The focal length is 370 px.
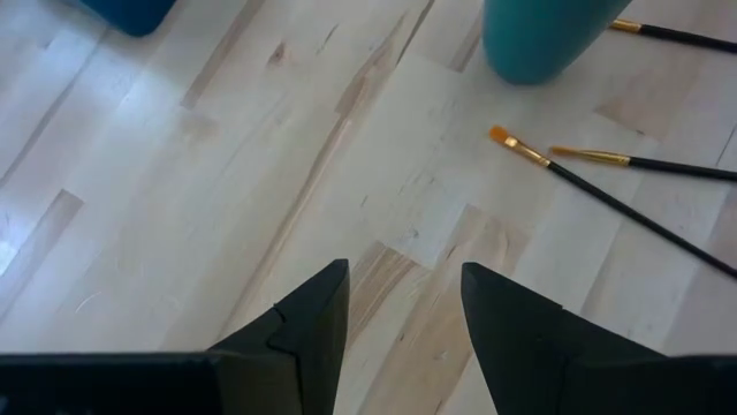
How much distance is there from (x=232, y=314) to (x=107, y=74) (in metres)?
0.214

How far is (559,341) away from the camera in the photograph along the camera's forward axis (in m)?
0.062

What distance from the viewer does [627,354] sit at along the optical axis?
0.057 meters

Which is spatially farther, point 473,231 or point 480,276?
point 473,231

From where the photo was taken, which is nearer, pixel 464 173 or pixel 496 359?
pixel 496 359

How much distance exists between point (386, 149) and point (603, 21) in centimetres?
13.5

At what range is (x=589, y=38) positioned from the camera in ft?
0.627

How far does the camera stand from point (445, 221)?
0.237 metres

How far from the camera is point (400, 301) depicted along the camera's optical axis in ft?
0.758

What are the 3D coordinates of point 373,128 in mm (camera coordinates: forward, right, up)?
(255, 2, 57)

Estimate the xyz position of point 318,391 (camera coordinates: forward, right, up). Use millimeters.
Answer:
(73, -10, -36)

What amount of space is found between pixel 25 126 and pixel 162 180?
5.08 inches

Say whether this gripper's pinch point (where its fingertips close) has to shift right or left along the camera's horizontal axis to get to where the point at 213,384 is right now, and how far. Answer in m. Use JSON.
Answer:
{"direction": "left", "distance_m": 0.025}

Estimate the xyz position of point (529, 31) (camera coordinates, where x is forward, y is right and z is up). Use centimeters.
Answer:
(19.1, 8.2, 9.3)

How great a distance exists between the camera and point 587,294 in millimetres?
220

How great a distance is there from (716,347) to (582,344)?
0.223 metres

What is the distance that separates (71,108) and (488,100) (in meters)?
0.313

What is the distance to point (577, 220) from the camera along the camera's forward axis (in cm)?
22.8

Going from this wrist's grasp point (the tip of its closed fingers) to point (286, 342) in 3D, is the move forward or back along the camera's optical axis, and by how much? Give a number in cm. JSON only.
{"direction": "back", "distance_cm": 4.8}

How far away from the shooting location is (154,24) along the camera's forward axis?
0.289 metres

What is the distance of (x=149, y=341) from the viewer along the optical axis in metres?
0.243

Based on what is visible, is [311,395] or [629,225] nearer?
[311,395]

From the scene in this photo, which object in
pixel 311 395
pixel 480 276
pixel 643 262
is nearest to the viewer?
pixel 311 395

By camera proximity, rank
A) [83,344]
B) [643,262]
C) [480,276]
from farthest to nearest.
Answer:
[83,344] > [643,262] > [480,276]

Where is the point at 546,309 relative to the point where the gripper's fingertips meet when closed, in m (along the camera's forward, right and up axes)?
(-0.035, 0.025, -0.001)

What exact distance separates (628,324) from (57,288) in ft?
1.218

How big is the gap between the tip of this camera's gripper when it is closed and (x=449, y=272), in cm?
12.9
